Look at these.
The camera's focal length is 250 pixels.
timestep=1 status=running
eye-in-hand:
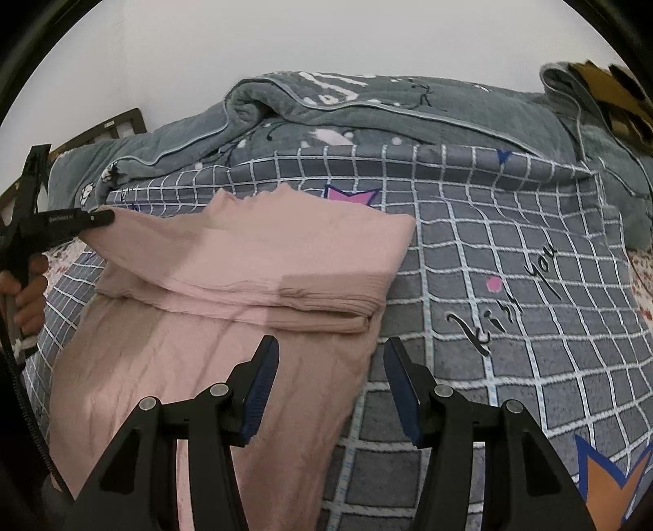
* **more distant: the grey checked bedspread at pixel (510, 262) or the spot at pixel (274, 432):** the grey checked bedspread at pixel (510, 262)
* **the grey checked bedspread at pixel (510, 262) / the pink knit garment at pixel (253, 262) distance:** 25.6 cm
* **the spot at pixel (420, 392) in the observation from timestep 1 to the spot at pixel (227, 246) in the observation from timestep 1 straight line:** 23.1 cm
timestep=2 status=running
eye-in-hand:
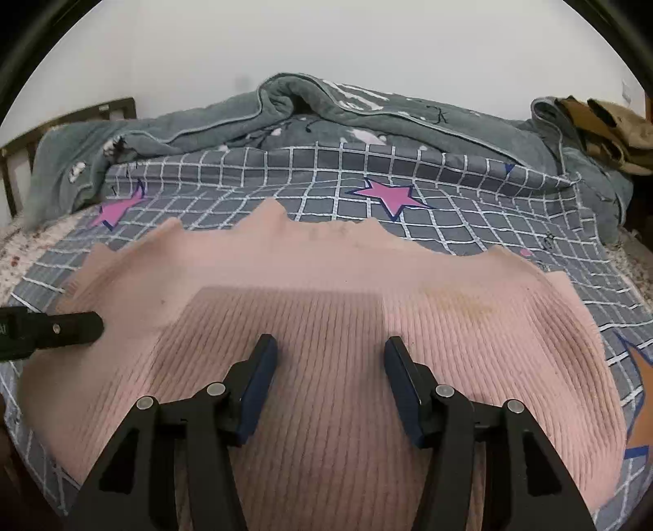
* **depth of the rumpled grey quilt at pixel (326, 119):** 40.5 cm
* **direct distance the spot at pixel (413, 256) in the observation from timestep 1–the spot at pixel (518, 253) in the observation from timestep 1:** 12.3 cm
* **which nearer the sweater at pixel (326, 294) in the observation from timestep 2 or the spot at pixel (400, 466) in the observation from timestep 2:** the spot at pixel (400, 466) in the observation from timestep 2
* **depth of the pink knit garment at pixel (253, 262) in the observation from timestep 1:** 22.2 cm
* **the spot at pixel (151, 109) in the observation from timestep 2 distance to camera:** 69.4 cm
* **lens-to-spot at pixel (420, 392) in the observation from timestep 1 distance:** 7.1 cm
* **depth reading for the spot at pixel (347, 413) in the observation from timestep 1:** 13.1 cm
